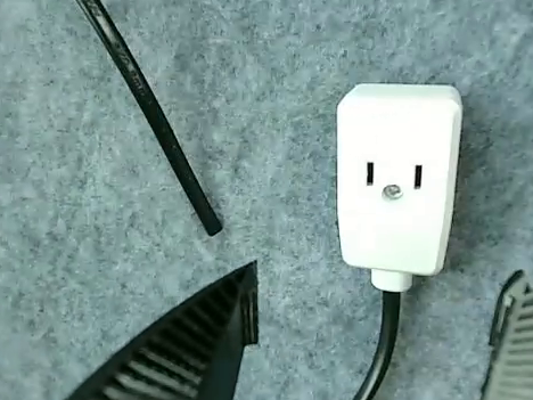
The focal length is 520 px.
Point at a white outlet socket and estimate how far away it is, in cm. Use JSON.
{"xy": [398, 179], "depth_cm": 12.6}
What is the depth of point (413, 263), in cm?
13.2
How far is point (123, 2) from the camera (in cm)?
15.7
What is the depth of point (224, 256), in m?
0.17
